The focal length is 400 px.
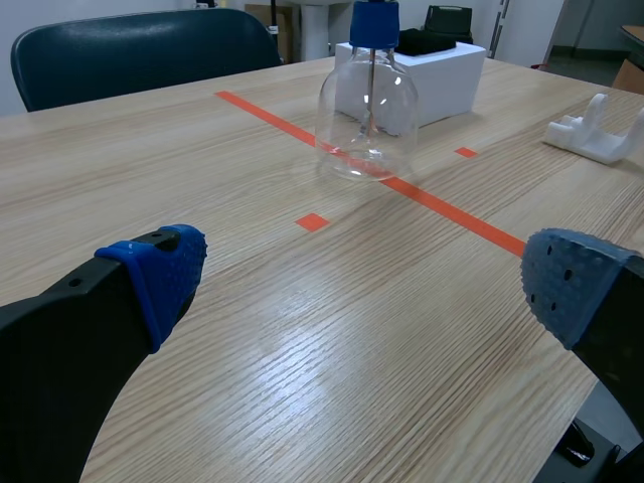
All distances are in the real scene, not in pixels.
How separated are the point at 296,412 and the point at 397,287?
0.348 feet

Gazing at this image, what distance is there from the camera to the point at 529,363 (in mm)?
214

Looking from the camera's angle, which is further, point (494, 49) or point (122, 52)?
point (494, 49)

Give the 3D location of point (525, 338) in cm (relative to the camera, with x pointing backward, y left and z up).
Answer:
(-22.7, -11.6, -5.2)

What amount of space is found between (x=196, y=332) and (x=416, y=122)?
25.9 centimetres

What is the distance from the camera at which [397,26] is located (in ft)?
1.03

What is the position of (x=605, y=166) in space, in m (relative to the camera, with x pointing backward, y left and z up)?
(-0.411, -0.294, 0.086)

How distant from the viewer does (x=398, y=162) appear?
0.36m

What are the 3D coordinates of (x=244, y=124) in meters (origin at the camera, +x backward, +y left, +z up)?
(-0.459, 0.095, 0.145)

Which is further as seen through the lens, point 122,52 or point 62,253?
point 122,52

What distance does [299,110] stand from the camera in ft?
1.65

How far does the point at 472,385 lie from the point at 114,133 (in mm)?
426

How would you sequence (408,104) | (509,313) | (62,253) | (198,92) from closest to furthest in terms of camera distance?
(509,313) < (62,253) < (408,104) < (198,92)

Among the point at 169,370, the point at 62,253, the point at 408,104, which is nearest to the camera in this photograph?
the point at 169,370

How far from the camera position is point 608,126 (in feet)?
1.66

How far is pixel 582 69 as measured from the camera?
324.9 cm

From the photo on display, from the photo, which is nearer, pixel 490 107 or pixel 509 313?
pixel 509 313

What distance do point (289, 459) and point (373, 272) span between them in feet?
0.43

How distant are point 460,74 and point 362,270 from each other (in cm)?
33.2

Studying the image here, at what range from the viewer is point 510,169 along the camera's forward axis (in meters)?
0.40

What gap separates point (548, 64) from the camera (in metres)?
3.32

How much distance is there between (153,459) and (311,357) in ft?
0.28

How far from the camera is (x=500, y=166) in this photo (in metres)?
0.40
